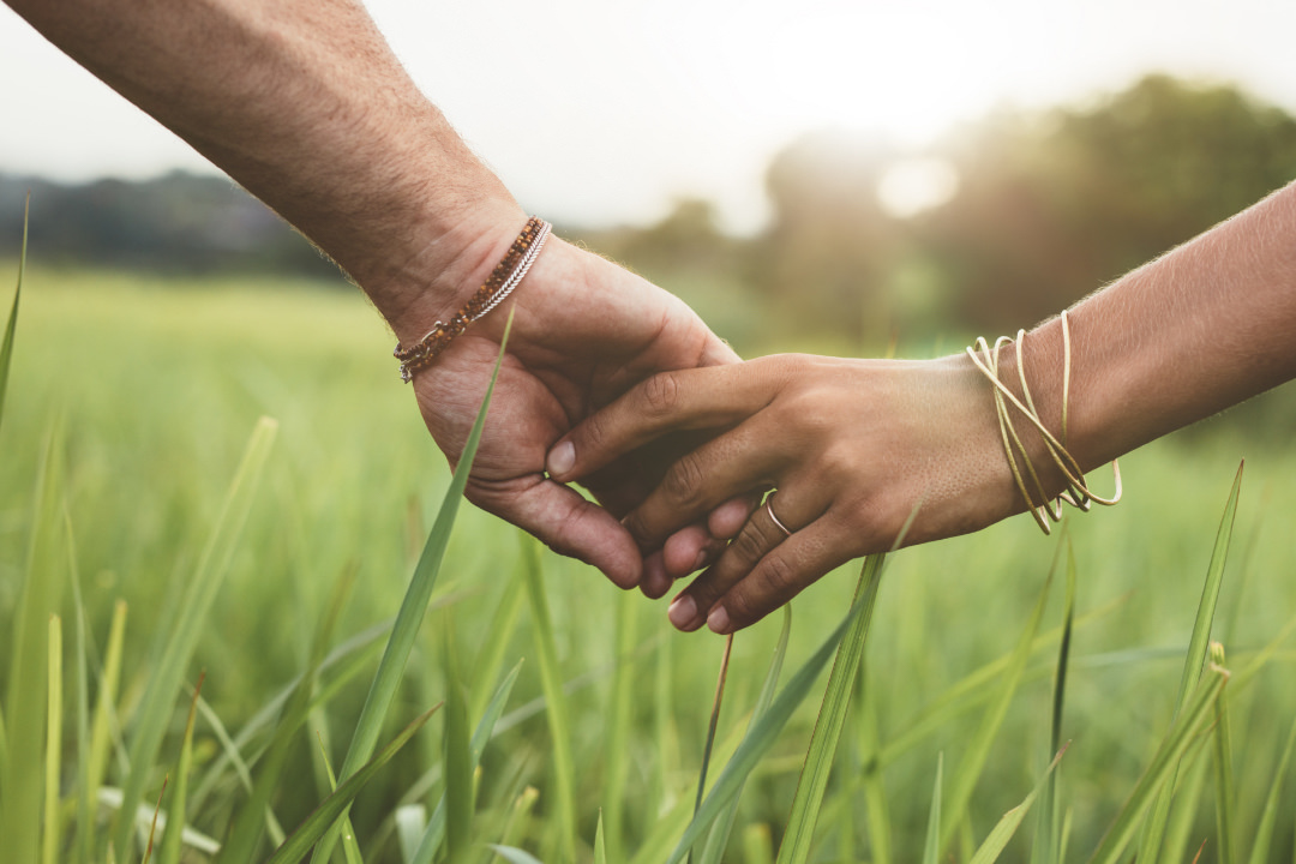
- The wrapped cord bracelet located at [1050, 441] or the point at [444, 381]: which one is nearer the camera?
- the wrapped cord bracelet located at [1050, 441]
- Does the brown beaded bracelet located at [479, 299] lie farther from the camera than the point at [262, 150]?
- yes
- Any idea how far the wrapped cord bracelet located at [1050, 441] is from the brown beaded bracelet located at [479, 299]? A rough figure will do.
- 19 centimeters
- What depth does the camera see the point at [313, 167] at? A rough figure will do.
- 29 centimeters
